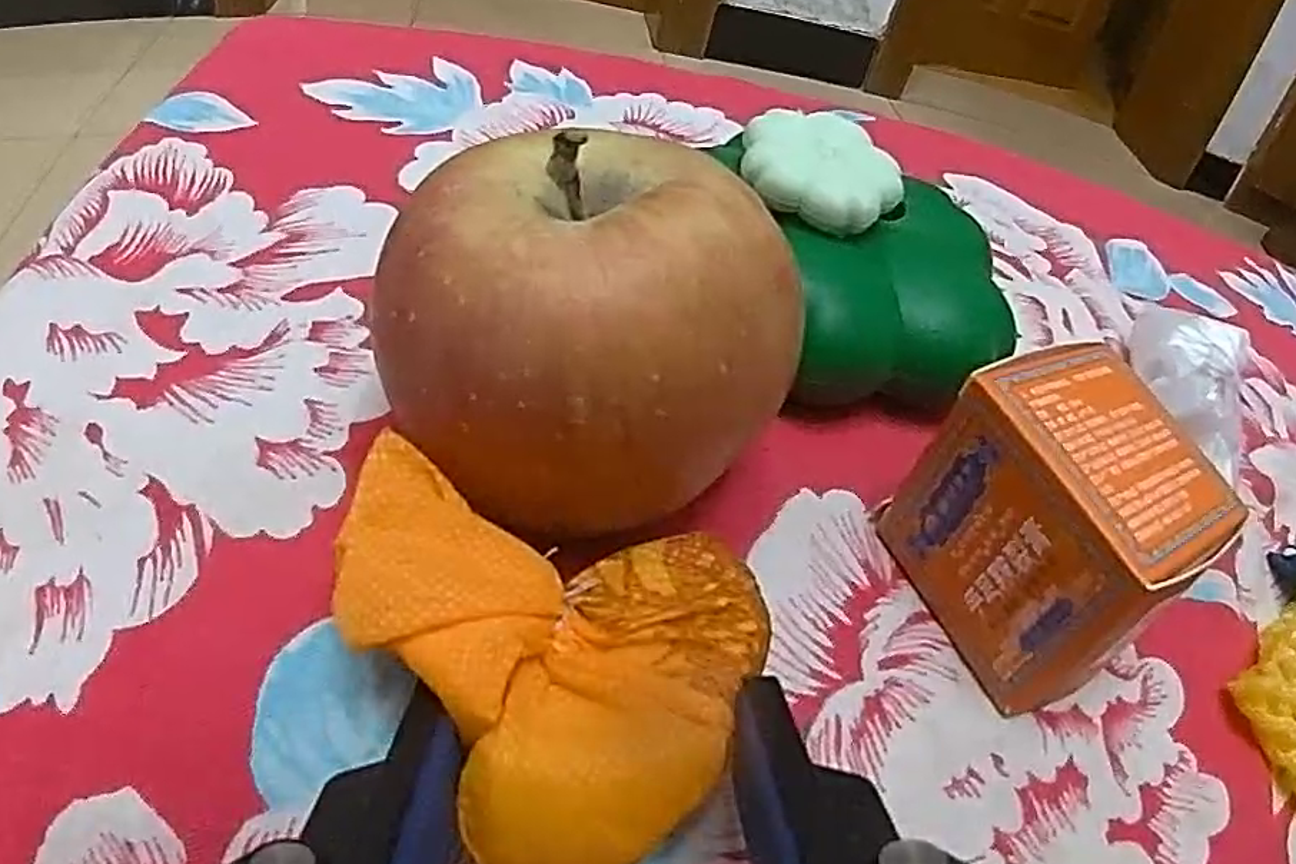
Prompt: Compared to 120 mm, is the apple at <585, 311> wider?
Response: nope

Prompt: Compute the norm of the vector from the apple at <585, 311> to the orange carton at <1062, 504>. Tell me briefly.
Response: Around 79 mm.

